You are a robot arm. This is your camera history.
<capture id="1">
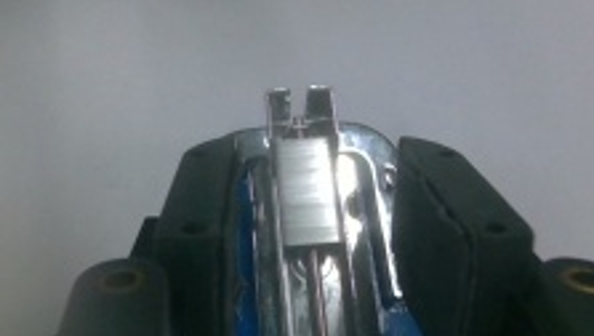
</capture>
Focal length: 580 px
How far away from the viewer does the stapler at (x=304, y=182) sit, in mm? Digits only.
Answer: 127
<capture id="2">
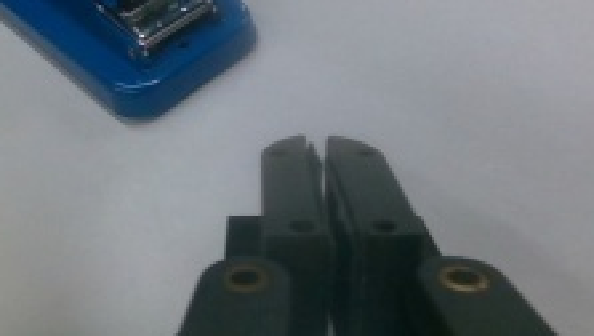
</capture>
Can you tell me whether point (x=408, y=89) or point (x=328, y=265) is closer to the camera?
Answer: point (x=328, y=265)
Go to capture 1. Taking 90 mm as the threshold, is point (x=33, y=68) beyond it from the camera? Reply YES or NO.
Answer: YES
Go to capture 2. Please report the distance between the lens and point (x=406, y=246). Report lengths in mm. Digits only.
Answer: 76
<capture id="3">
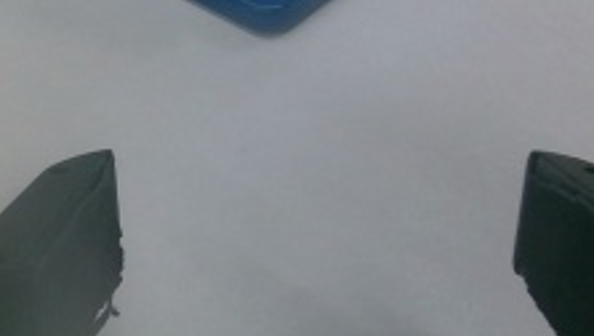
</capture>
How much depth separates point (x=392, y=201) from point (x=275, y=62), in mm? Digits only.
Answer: 35
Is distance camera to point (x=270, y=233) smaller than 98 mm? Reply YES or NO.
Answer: NO
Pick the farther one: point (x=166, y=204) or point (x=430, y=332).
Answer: point (x=166, y=204)
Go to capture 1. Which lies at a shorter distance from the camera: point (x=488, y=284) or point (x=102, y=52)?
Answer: point (x=488, y=284)
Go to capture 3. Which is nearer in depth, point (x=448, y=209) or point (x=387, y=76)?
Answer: point (x=448, y=209)
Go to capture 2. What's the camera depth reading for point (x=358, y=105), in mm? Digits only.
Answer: 159
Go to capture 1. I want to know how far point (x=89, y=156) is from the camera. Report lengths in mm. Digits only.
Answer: 165
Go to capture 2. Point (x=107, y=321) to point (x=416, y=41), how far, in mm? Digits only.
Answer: 114
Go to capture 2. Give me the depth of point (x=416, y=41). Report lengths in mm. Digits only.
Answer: 172
